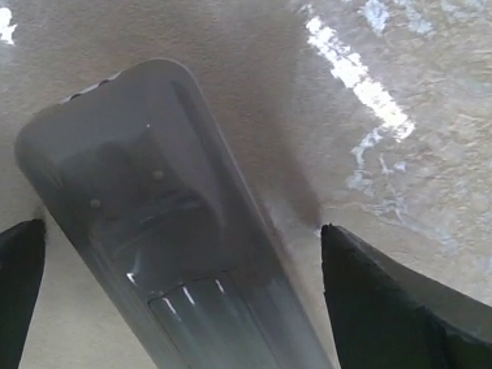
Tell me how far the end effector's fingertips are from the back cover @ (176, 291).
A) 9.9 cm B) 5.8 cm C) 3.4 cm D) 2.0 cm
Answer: D)
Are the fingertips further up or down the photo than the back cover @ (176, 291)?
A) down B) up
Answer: B)
